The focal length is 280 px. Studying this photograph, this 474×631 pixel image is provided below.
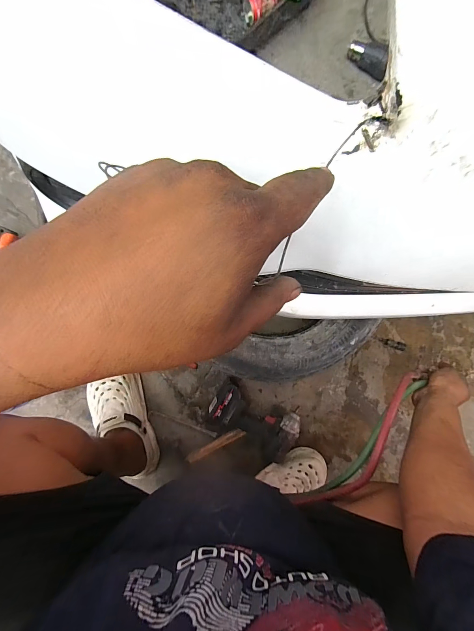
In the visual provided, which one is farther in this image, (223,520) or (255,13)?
(255,13)

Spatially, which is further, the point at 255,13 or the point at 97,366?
the point at 255,13

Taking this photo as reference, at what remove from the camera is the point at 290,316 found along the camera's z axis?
1.725 ft

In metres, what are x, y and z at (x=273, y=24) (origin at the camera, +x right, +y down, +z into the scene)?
(0.093, -0.753, 0.735)

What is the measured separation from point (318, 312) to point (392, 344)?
0.377 meters

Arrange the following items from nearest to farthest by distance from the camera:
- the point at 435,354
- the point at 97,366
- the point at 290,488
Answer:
1. the point at 97,366
2. the point at 290,488
3. the point at 435,354

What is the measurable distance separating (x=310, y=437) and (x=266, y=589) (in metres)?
0.552

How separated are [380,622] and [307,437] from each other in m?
0.570

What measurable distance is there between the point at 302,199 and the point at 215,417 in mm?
631

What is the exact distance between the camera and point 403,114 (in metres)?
0.190

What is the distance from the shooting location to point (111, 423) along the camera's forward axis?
25.25 inches

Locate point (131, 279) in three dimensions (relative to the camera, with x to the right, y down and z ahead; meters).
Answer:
(-0.037, -0.013, 0.100)

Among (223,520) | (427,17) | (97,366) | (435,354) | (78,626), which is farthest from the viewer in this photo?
(435,354)

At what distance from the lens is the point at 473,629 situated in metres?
0.217

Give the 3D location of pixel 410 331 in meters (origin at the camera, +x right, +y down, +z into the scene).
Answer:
(0.487, 0.045, 0.797)

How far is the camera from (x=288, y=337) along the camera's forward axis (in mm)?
628

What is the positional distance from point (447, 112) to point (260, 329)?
0.617 m

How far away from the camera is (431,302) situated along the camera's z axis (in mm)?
560

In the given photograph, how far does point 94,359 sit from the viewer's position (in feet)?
0.333

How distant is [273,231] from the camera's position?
12.1 cm

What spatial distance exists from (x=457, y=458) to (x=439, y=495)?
70 mm

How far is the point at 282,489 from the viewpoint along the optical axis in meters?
0.680

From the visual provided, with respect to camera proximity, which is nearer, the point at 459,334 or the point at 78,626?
the point at 78,626
